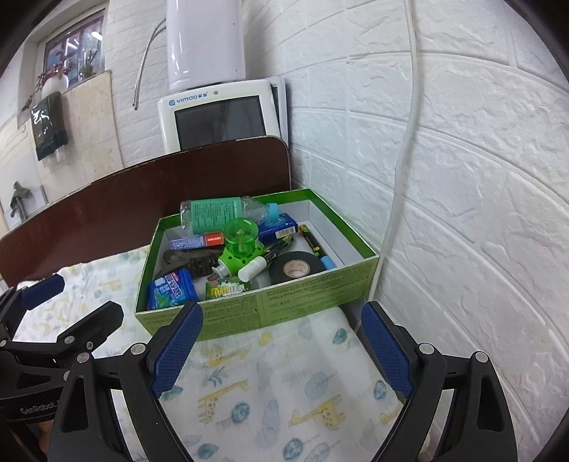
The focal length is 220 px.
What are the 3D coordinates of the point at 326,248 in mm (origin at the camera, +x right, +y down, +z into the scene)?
(69, 9, 346)

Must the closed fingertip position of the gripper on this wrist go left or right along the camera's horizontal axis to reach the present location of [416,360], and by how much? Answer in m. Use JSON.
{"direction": "right", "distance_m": 0.048}

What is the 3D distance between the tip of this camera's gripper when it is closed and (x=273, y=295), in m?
0.079

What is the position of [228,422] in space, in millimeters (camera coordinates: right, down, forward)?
(-50, 164, 146)

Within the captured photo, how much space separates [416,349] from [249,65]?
0.703 meters

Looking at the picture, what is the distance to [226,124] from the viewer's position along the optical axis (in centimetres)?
33.8

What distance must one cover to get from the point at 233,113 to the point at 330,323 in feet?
1.200

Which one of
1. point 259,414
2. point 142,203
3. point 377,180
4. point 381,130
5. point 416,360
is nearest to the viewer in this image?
point 416,360

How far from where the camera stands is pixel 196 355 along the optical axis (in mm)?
205

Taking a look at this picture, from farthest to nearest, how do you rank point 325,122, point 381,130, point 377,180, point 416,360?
point 325,122 > point 377,180 > point 381,130 > point 416,360

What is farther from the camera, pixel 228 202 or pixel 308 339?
pixel 228 202

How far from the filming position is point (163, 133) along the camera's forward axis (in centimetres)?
30.3

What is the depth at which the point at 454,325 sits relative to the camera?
151 mm

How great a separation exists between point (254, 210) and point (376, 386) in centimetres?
27.4

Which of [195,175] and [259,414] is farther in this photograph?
[195,175]

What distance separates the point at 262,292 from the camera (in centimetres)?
20.0

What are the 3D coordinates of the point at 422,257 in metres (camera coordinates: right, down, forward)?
(0.136, 0.014, 0.184)

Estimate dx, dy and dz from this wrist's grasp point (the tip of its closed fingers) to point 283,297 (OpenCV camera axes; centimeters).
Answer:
(-0.1, 1.8, 8.4)

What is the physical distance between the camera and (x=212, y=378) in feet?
0.602

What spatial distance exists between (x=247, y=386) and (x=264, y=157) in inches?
12.97

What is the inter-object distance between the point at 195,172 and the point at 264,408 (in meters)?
0.333

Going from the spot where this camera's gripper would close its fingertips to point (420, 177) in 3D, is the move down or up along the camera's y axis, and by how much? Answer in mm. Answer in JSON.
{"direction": "up", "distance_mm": 96}

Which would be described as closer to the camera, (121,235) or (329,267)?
(329,267)

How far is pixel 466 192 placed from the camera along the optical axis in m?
0.121

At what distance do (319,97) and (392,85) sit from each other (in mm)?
141

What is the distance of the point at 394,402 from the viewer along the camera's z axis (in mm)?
149

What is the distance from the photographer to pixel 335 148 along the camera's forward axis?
274mm
